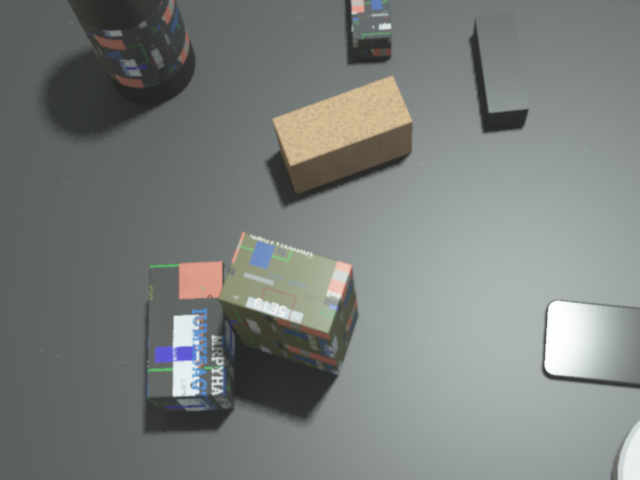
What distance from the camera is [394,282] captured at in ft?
3.60

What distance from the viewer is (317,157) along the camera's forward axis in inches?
41.81

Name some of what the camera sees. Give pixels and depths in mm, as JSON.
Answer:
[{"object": "box", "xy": [189, 338], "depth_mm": 1017}]

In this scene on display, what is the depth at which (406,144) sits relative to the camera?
111.0 cm

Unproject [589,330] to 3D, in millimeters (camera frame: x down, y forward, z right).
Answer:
(81, 1062, 242)

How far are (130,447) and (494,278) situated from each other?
0.37m

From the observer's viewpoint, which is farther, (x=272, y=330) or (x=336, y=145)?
(x=336, y=145)

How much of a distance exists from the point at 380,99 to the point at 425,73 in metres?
0.11

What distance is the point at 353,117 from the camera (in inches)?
42.04

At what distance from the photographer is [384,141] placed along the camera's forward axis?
1.08 metres

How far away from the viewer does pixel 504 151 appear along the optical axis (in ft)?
3.70

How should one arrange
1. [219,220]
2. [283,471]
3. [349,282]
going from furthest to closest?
[219,220], [283,471], [349,282]

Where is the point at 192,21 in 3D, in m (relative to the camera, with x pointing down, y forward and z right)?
(-0.220, 1.192, -0.129)

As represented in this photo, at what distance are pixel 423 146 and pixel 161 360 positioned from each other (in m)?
0.33

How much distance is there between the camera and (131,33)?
1.03 meters

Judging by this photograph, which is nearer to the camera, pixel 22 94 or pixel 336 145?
pixel 336 145

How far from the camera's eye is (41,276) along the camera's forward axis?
3.675ft

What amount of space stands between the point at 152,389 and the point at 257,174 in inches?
9.68
